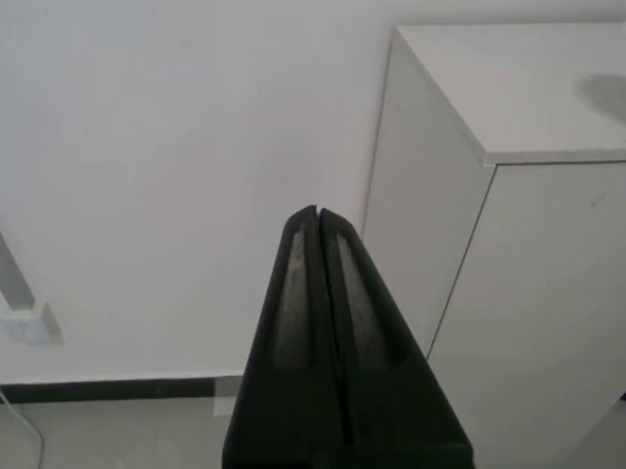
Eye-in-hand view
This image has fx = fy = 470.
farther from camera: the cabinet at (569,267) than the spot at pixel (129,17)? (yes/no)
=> no
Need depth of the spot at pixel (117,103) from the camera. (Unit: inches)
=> 20.0 in
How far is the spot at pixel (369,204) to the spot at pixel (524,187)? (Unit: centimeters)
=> 31.9 cm
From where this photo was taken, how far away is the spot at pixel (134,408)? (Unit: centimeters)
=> 87.8 cm
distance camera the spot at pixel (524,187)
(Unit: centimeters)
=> 30.3 cm
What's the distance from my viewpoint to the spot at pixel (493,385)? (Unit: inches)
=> 18.4 in
